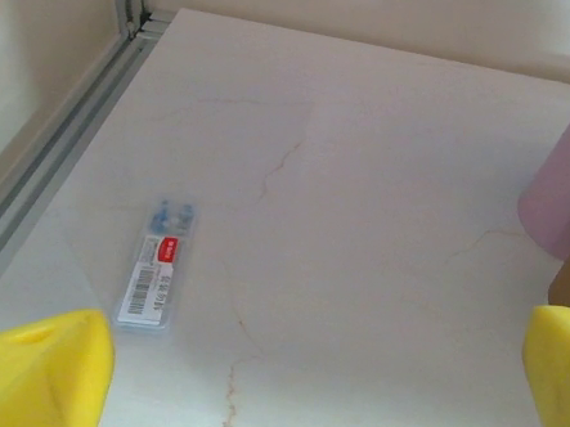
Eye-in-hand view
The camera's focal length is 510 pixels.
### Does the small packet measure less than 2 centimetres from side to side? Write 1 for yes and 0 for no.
0

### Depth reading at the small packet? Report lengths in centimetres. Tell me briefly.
About 39.7 centimetres.

